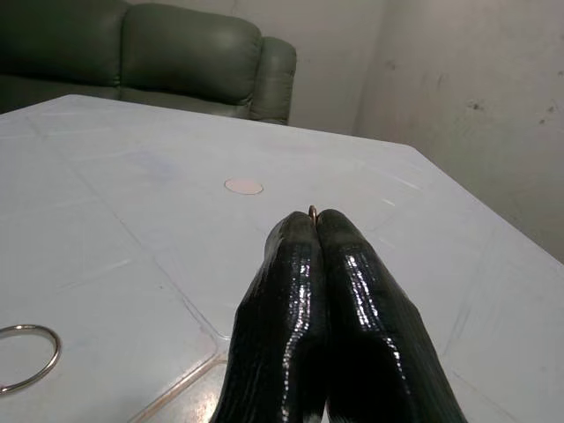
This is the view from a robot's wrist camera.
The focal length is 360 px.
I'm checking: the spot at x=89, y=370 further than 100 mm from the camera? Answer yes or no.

yes

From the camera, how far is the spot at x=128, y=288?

234 mm

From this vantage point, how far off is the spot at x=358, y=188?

488 mm

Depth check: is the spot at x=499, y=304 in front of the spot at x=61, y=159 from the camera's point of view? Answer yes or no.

yes

